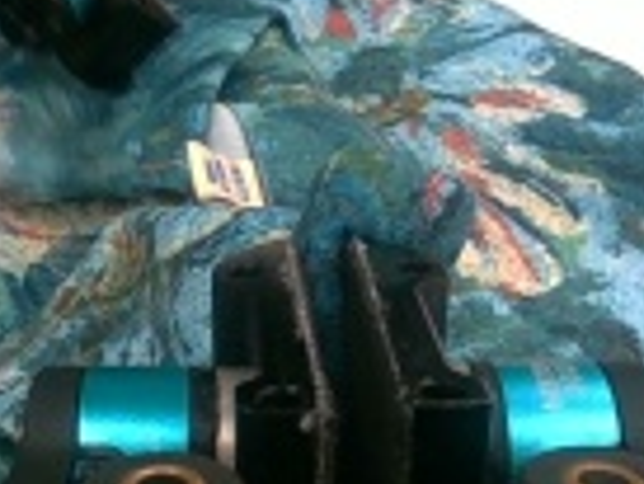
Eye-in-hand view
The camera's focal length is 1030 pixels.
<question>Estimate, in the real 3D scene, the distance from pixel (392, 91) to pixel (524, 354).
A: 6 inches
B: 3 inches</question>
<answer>B</answer>
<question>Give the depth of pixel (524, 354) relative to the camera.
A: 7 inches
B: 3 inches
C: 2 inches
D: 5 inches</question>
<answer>A</answer>
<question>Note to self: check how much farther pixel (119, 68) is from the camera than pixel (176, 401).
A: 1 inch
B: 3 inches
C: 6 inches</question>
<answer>C</answer>
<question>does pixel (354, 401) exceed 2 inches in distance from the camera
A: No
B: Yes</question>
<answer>B</answer>
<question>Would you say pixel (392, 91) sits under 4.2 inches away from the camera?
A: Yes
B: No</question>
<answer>B</answer>
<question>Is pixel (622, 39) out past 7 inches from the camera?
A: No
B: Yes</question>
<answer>B</answer>
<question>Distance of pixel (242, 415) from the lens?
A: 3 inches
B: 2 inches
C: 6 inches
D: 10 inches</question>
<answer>A</answer>
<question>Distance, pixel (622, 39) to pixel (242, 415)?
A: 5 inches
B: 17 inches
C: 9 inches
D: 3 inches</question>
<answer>C</answer>
